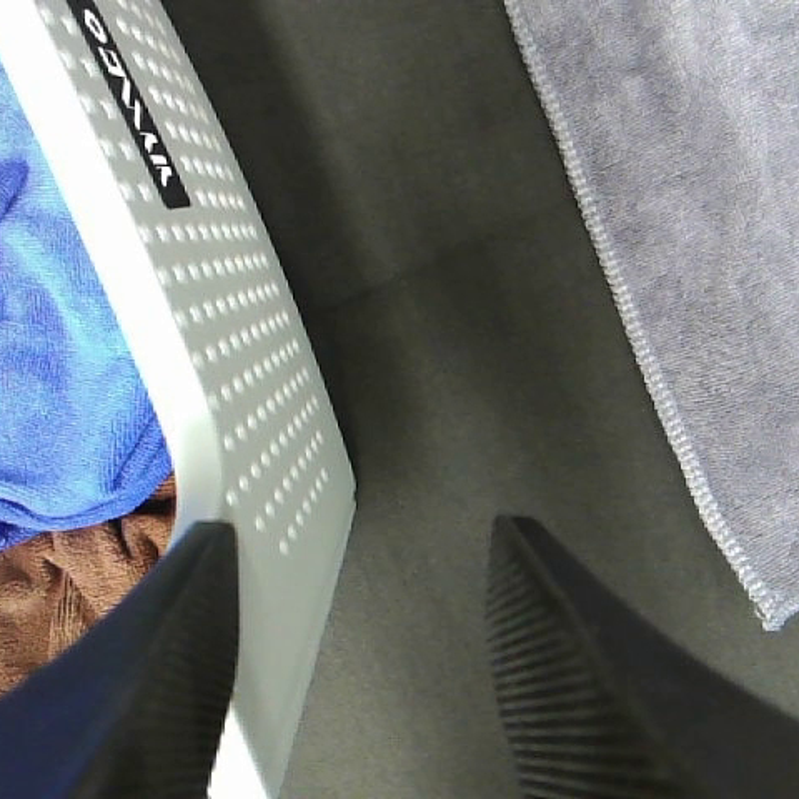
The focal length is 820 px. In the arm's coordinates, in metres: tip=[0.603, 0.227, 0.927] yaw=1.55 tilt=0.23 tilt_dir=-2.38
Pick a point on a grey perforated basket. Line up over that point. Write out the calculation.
Grey perforated basket: pixel (112, 95)
Spot straight below the gripper: (433, 347)
Gap right in the image ~ -0.068 m
Gap up in the image ~ 0.076 m
Image right, in the arm's axes = (cos(yaw), sin(yaw)) = (cos(1.55), sin(1.55)) = (0.021, 1.000)
Image up, in the arm's axes = (-sin(yaw), cos(yaw)) = (-1.000, 0.021)
Move = gap right * image right + gap up * image up = -0.068 * (0.021, 1.000) + 0.076 * (-1.000, 0.021) = (-0.077, -0.066) m
Target = tip + move = (0.603, 0.227) + (-0.077, -0.066) = (0.526, 0.161) m
Distance to move = sqrt((-0.077)**2 + (-0.066)**2) = 0.101 m
Lined up to begin with (within 0.02 m)? 0.101 >= 0.02, so no
